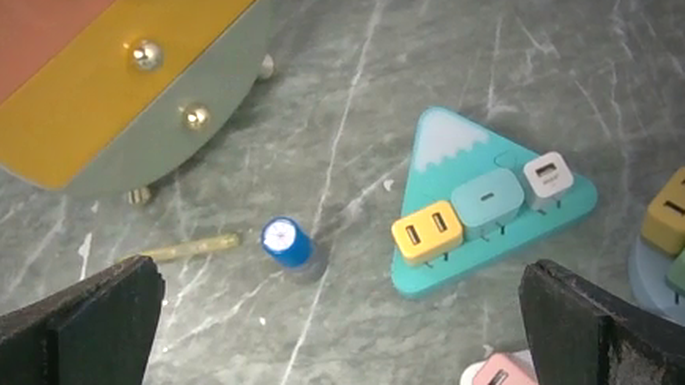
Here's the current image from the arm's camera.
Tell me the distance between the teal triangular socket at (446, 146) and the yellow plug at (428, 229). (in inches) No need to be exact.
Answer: 3 inches.
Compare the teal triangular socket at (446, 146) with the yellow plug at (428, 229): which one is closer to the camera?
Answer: The yellow plug.
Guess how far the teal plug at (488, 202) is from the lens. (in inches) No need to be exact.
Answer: 15 inches.
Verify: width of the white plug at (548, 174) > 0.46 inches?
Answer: Yes.
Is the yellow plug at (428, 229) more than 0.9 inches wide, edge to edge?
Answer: Yes.
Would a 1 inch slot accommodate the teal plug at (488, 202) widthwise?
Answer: No.
